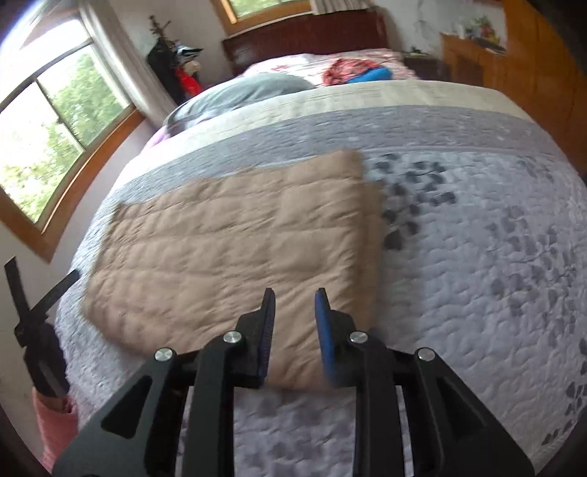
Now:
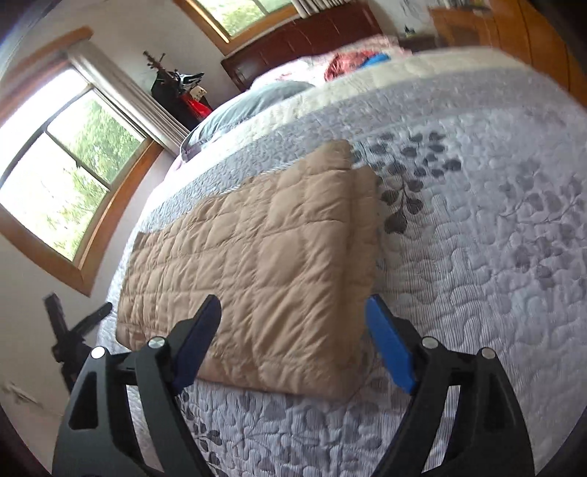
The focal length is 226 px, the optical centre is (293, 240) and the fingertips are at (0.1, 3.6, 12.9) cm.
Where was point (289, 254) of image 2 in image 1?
[307, 254]
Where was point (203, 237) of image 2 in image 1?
[200, 219]
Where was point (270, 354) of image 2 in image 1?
[280, 347]
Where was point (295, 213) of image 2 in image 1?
[314, 214]
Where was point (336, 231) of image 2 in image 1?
[355, 239]
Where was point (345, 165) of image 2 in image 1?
[360, 176]
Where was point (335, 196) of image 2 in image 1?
[355, 205]
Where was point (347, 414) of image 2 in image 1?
[341, 411]
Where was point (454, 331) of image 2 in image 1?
[438, 342]
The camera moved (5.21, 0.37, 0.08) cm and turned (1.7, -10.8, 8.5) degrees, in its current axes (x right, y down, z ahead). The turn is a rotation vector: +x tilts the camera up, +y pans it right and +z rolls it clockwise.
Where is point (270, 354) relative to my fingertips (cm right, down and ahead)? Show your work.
Same point in image 1: (280, 347)
Lens distortion: small
Without the rotation = (280, 347) rotated by (-1.7, 10.8, -8.5) degrees = (340, 354)
Shift in x = 340 - 270 = 70 px
Pixels from centre = 340 - 293 = 47 px
Depth = (focal length * move right - pixels from centre * move ahead) / shift = (226 * 5.21 - 47 * 0.08) / 70 = (1177.46 - 3.76) / 70 = 1173.7 / 70 = 16.8 cm
Right of the camera ≈ -1.9 cm
Down from the camera ≈ 9.3 cm
Offset = (right, down, depth) - fingertips = (-1.9, 9.3, 16.8) - (0.1, 3.6, 12.9) = (-2.0, 5.7, 3.9) cm
Between the fingers? no
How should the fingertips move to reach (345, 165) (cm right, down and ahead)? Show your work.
Same point in image 1: (360, 176)
Lens distortion: small
Without the rotation = (360, 176) rotated by (-1.7, 10.8, -8.5) degrees = (398, 166)
Shift in x = 398 - 345 = 53 px
Pixels from centre = 398 - 293 = 105 px
Depth = (focal length * move right - pixels from centre * move ahead) / shift = (226 * 5.21 - 105 * 0.08) / 53 = (1177.46 - 8.4) / 53 = 1169.06 / 53 = 22.1 cm
Right of the camera ≈ 5.4 cm
Down from the camera ≈ -7.9 cm
Offset = (right, down, depth) - fingertips = (5.4, -7.9, 22.1) - (0.1, 3.6, 12.9) = (5.3, -11.5, 9.2) cm
Between the fingers? no
